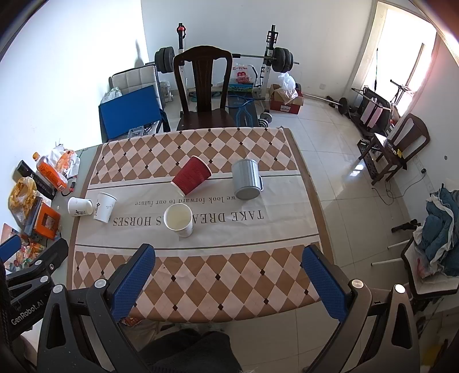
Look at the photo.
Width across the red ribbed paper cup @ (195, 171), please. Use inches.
Best guess: 2.9 inches.
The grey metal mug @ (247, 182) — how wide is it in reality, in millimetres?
Approximately 85 millimetres.
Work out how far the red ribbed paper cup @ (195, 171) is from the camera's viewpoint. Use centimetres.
53.2 centimetres, roughly.
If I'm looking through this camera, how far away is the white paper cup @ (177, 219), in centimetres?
It's about 45.4 centimetres away.
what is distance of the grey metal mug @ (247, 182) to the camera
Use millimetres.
About 515 millimetres from the camera.
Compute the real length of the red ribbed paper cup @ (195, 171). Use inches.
Somewhere around 4.5 inches.
